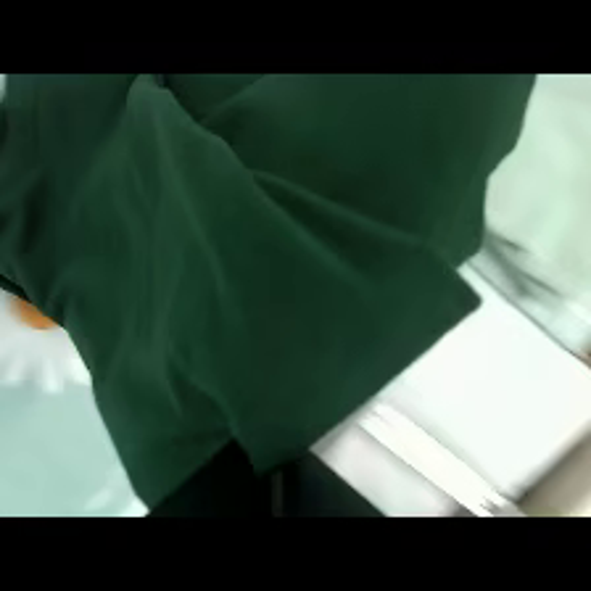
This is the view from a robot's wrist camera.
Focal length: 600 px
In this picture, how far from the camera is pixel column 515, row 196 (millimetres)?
approx. 396 millimetres
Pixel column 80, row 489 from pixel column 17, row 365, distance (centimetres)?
approx. 9.6 centimetres
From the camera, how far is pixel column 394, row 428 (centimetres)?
approx. 42.5 centimetres
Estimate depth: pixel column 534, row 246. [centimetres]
approx. 39.8 centimetres
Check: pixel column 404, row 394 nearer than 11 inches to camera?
no
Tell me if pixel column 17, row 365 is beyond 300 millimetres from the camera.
yes
